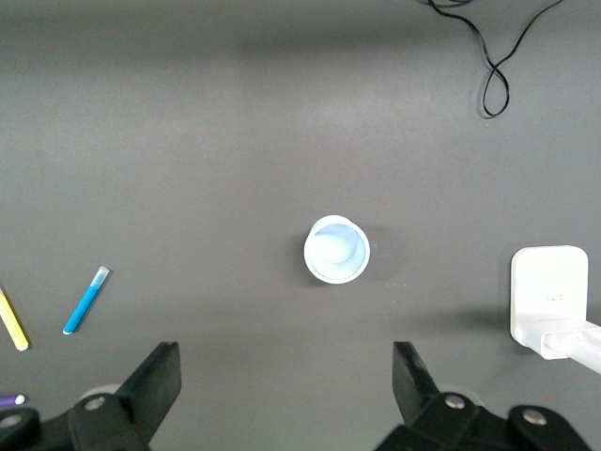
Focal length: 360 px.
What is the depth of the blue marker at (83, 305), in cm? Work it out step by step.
Actual size ~ 13.2 cm
Edges: (66, 334), (106, 268)
Size in the image = sqrt((106 - 66)**2 + (334 - 268)**2) = 77 px
Depth = focal length * actual size / size in the image = 360 * 13.2 / 77 = 61.7 cm
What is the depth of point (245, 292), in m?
0.609
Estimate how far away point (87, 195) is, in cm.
59.2
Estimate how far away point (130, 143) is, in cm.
58.3
